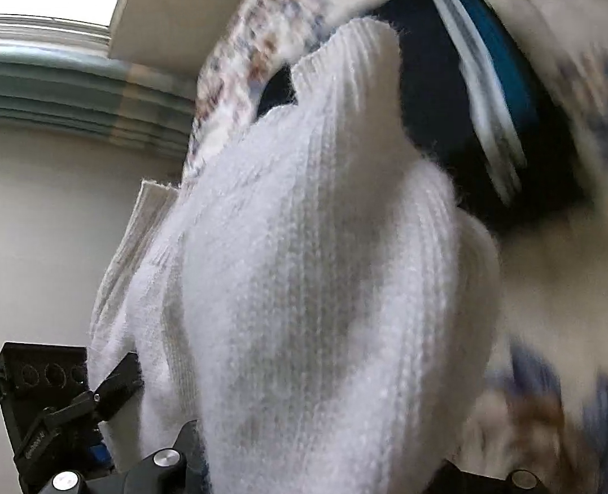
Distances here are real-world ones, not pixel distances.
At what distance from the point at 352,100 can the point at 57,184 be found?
212.9 cm

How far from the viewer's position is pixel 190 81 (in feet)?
5.399

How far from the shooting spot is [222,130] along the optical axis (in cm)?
86.9

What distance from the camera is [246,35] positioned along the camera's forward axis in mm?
933

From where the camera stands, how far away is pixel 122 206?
1.875 m

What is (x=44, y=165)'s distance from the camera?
5.183 ft

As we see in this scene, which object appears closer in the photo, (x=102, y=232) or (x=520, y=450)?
(x=520, y=450)

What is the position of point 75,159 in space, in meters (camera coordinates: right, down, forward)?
(-1.323, -0.569, 1.710)

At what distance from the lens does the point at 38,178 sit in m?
1.549

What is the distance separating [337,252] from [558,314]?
194mm

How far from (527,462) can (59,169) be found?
2.231m

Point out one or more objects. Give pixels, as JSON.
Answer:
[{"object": "green pleated valance", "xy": [13, 92]}]

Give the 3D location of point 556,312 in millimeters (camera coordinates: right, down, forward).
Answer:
(160, 34, 176)

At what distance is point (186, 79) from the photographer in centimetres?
162.2

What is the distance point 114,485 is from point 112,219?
207.9 cm

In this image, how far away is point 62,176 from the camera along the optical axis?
1.653 meters

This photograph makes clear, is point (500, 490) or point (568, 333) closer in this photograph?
point (500, 490)

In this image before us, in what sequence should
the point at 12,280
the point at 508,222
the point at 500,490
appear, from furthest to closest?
1. the point at 12,280
2. the point at 508,222
3. the point at 500,490
